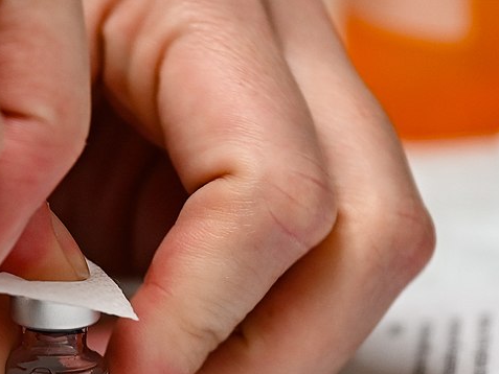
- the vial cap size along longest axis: 1.3 centimeters
